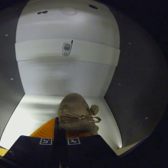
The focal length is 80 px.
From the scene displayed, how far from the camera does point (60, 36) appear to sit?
170mm

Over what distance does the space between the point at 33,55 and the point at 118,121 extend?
0.368 meters

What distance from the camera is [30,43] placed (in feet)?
0.499

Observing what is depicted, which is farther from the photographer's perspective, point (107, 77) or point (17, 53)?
point (107, 77)

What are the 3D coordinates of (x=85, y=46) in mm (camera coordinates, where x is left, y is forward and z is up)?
(-13, 205, 126)

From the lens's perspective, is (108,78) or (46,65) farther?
(108,78)

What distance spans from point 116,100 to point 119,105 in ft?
0.078

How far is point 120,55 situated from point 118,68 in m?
0.058

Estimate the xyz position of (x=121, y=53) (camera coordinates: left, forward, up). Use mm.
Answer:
(-144, 232, 121)

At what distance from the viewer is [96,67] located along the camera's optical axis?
253 mm

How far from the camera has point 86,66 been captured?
0.793ft

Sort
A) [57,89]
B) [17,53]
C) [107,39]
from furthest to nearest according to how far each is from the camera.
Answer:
[57,89] > [107,39] > [17,53]

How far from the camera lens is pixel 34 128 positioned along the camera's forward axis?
136 mm

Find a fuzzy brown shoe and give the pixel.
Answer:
(76, 107)

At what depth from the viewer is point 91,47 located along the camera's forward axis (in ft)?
0.692

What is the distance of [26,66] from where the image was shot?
0.614 feet

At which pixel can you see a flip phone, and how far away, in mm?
(67, 48), 195 mm

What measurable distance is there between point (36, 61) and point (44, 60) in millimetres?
27

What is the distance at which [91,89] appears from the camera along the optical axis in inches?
11.84
